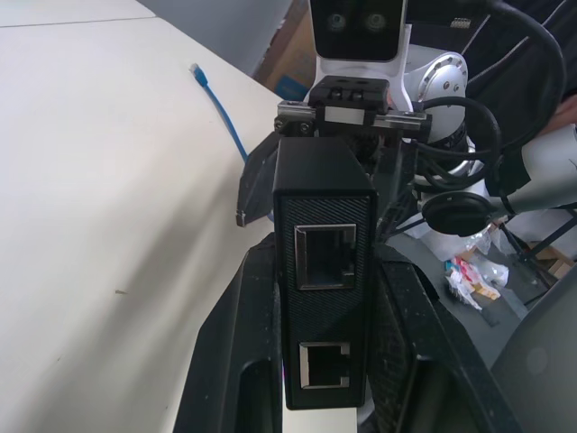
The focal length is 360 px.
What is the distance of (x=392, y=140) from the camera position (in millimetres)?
156

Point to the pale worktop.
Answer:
(99, 179)

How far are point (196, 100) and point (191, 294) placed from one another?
0.973 ft

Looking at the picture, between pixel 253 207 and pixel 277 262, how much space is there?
0.09 meters

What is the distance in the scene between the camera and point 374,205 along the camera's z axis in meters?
0.07

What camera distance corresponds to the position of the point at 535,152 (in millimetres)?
299

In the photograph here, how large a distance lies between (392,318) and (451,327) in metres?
0.01

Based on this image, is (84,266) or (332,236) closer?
(332,236)

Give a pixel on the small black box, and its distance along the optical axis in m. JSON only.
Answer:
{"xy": [323, 271], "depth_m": 0.077}

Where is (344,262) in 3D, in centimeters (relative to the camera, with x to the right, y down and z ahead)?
(1.2, 0.9, 7.6)

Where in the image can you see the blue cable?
(222, 107)

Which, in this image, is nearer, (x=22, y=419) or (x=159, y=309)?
(x=22, y=419)

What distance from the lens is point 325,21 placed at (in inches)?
6.08

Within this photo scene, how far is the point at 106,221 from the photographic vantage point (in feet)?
0.78

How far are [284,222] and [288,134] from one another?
103mm

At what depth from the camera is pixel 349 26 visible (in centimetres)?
15.4

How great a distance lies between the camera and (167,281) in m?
0.23

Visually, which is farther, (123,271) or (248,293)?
(123,271)

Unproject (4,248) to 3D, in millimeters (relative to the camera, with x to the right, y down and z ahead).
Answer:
(-150, 16, 186)

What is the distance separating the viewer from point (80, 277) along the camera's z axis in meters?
0.20
